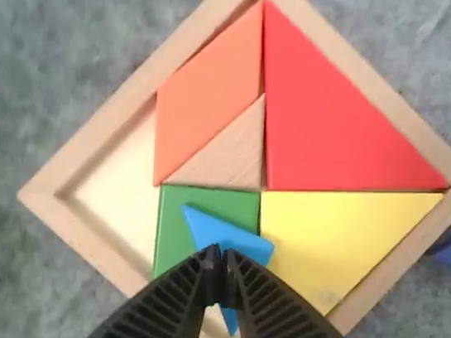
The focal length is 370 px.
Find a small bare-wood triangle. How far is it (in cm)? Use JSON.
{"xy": [233, 158], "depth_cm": 13.3}
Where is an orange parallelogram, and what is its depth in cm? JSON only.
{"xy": [211, 94], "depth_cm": 13.2}
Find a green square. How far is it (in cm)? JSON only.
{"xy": [175, 228], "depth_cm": 13.2}
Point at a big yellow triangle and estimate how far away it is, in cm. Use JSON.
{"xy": [333, 235], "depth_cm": 13.7}
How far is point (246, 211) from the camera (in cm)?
13.4
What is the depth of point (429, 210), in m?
0.14
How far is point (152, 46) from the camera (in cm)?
13.9
